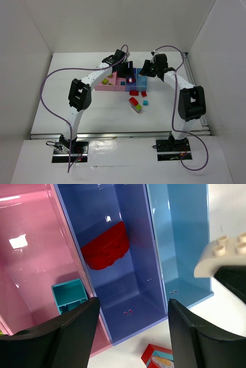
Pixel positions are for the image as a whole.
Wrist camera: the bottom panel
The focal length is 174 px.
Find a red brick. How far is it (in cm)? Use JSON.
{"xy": [104, 247], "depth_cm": 19.2}
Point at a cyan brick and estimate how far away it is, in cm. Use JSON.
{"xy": [70, 296], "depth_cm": 18.3}
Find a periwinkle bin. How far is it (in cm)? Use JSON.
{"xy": [129, 303], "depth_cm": 24.9}
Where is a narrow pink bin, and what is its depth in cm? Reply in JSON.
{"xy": [37, 267], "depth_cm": 19.5}
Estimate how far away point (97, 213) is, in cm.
20.5
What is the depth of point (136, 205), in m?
0.177
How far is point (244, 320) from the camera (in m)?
0.435
